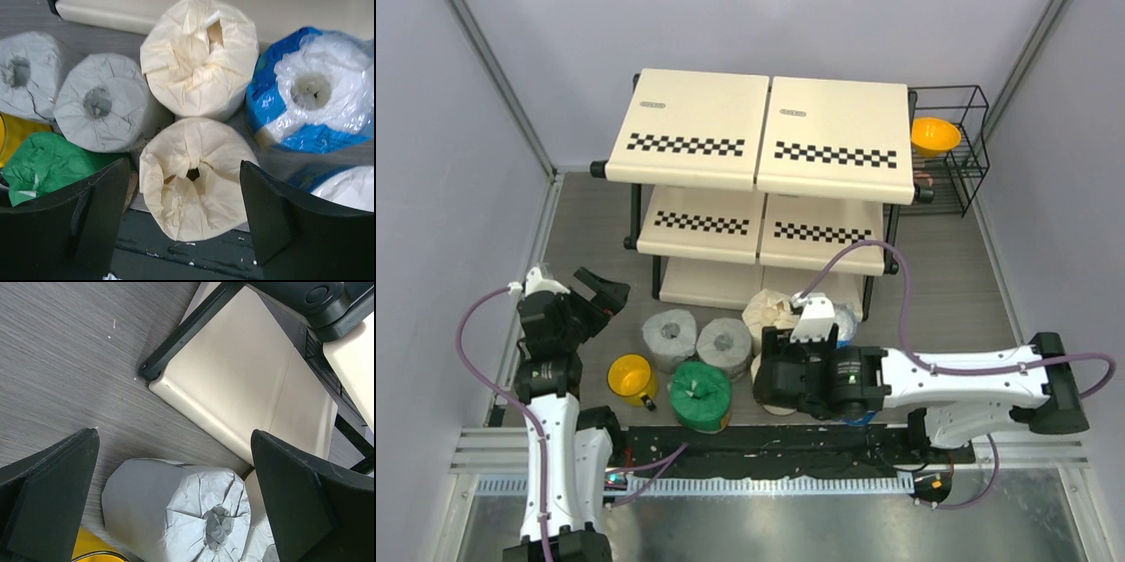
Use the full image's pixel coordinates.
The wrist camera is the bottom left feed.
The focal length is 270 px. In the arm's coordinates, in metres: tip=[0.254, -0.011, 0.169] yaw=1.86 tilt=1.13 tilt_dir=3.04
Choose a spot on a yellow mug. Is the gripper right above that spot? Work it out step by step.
Yellow mug: at (88, 543)
Going straight down, the gripper lands at: (77, 431)
Error right in the image ≈ -0.013 m (measured parallel to the ground, though from here the point appears right of the landing spot)
Error up in the image ≈ -0.083 m
Image right, in the arm's axes = (cos(yaw), sin(yaw)) = (cos(1.86), sin(1.86)) = (-0.285, 0.958)
Image up, in the arm's axes = (-sin(yaw), cos(yaw)) = (-0.958, -0.285)
Move = error right × image right + error up × image up = -0.013 × (-0.285, 0.958) + (-0.083) × (-0.958, -0.285) = (0.083, 0.011) m
New position = tip + move = (0.254, -0.011) + (0.083, 0.011) = (0.337, 0.000) m
Length of the move = √(0.083² + 0.011²) = 0.084 m
Lined up (within 0.02 m)? 0.084 ≥ 0.02, so no
